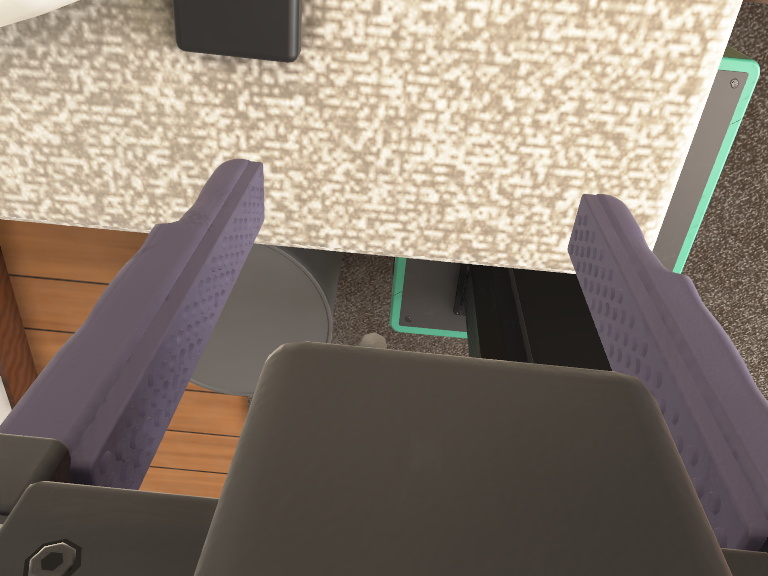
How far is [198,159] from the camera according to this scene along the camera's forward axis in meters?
0.30

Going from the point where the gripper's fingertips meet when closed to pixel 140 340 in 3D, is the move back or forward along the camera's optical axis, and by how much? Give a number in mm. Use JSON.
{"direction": "back", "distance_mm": 67}

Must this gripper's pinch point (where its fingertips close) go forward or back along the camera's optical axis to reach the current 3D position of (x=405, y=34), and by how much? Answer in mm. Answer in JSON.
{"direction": "forward", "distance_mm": 96}

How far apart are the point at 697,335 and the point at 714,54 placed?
201 mm

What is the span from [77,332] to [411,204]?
21.9 centimetres

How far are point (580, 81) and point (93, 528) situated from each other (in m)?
0.26

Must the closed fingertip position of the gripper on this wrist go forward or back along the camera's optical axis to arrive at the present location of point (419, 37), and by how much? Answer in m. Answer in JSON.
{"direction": "forward", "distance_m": 0.096}

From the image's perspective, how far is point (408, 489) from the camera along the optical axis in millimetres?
40

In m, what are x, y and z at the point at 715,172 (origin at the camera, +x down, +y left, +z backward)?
(-0.145, -0.417, -0.802)

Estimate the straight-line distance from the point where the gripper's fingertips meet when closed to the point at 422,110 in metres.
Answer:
0.13

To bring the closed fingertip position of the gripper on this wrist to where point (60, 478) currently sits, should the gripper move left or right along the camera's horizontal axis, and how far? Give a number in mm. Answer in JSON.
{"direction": "left", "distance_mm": 48}

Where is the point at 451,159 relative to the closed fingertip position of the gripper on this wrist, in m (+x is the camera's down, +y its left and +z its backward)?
(-0.037, -0.022, -0.125)

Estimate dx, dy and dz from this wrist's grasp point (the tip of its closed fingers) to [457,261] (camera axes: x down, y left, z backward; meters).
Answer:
(0.008, -0.028, -0.159)

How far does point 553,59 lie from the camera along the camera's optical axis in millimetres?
265

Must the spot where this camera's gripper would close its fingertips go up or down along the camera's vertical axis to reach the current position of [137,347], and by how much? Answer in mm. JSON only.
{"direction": "down", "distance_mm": 30}

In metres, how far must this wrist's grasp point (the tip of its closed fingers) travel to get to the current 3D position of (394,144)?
0.13

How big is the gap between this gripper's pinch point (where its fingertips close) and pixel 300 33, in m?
0.13

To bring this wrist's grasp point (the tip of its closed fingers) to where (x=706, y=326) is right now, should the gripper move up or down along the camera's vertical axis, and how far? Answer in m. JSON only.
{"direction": "down", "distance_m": 0.028}

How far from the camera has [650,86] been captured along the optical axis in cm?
26.9

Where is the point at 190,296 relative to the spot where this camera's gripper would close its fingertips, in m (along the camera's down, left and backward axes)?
(0.023, 0.043, 0.055)
